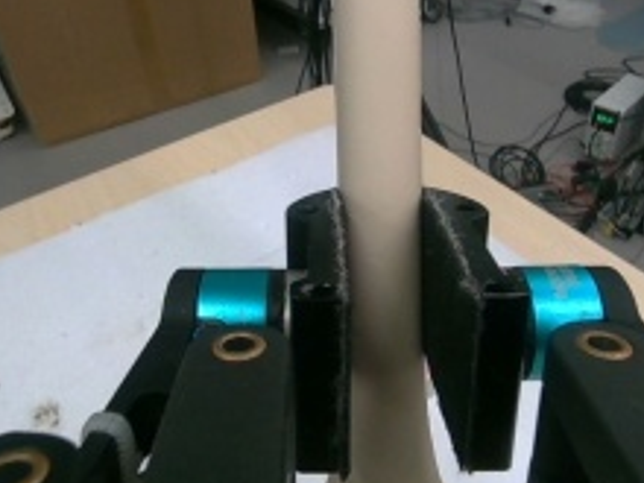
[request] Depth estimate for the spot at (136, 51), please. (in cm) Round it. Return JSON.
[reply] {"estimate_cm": 185}
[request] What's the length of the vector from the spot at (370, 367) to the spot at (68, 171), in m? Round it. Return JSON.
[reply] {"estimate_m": 1.84}
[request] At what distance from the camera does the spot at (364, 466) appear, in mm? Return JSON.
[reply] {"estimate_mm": 107}
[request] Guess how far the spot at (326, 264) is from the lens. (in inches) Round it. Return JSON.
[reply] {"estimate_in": 3}
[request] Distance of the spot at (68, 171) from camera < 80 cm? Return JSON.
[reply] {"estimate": false}
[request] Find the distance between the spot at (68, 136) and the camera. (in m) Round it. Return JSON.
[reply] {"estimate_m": 1.89}
